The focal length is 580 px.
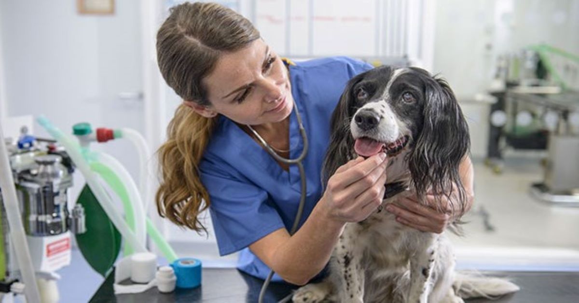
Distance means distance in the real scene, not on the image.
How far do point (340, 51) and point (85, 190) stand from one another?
5.34 ft

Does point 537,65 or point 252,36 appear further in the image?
point 537,65

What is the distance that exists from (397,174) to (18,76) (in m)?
3.06

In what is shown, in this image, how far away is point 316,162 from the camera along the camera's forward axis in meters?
1.48

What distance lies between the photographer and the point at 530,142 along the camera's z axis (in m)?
5.30

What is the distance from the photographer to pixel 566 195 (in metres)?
4.61

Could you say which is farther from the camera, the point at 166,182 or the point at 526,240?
the point at 526,240

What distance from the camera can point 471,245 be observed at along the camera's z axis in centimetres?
364

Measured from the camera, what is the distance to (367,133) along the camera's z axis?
3.64ft

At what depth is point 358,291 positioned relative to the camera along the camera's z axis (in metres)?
1.37

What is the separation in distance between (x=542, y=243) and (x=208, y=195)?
2882 mm

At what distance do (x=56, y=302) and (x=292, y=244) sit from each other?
1.19m

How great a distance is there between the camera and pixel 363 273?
1.39m

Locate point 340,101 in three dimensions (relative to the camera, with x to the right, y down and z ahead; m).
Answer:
(0.11, -0.11, 1.31)

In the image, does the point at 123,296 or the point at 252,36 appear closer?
the point at 252,36

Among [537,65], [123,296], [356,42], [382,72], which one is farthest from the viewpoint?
[537,65]

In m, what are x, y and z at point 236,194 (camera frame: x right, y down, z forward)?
(-0.13, 0.11, 1.46)

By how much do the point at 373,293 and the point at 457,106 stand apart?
0.53 meters

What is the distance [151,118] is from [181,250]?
0.79m

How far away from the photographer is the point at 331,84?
1.53 meters

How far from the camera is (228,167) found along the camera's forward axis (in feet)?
4.85

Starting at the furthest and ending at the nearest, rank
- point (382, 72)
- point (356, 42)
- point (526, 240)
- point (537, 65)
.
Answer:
point (537, 65) > point (526, 240) > point (356, 42) > point (382, 72)

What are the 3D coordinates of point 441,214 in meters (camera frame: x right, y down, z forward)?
(0.33, 0.14, 1.28)
